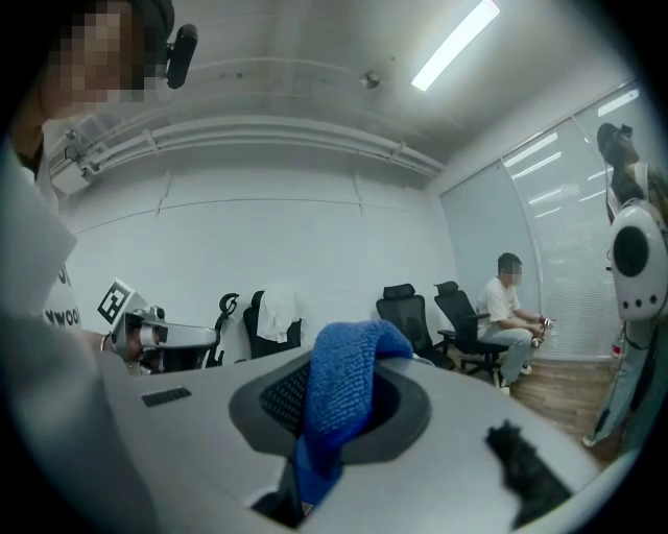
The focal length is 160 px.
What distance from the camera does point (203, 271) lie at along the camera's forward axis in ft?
4.161

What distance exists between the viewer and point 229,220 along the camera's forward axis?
4.735 ft

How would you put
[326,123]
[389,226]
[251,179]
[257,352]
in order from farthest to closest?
1. [389,226]
2. [251,179]
3. [326,123]
4. [257,352]

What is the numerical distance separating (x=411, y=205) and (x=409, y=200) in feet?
0.337

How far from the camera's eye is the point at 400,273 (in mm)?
1967

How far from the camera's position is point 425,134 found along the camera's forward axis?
2.027m

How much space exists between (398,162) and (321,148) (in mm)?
1146

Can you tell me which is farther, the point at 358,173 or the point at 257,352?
the point at 358,173

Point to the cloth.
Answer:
(339, 386)

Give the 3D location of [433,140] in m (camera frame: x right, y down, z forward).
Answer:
(1.715, -2.214, 2.083)

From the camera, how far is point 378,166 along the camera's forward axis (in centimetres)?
235.4

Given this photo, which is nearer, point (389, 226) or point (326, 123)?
point (326, 123)

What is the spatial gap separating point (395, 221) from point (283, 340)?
6.665 feet

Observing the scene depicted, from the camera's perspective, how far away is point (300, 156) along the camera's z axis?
189.7 centimetres

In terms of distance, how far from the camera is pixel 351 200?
6.521 ft

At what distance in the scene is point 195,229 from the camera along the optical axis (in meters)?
1.306

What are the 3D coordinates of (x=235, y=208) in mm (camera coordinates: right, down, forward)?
(-1101, -624, 1490)

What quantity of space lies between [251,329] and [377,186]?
2.448 m
